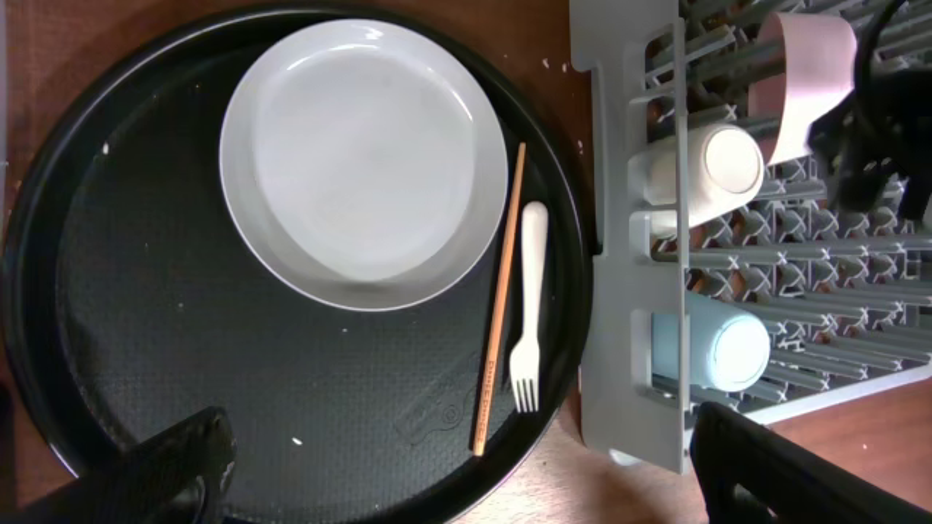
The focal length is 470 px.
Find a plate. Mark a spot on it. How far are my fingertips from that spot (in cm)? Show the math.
Where the fingertips would meet: pixel (462, 430), depth ≈ 9.5 cm
Plate: pixel (364, 162), depth ≈ 32.0 cm
Ahead = object depth − fingertip depth = 32.0 − 9.5 = 22.5 cm
Right of the fingertips ≈ -6.8 cm
Down from the fingertips ≈ -10.2 cm
Total distance = √(ahead² + right² + down²) = √(22.5² + (-6.8)² + (-10.2)²) = 25.6 cm
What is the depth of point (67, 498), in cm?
6.0
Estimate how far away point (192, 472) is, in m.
0.081
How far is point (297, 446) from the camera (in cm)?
31.2
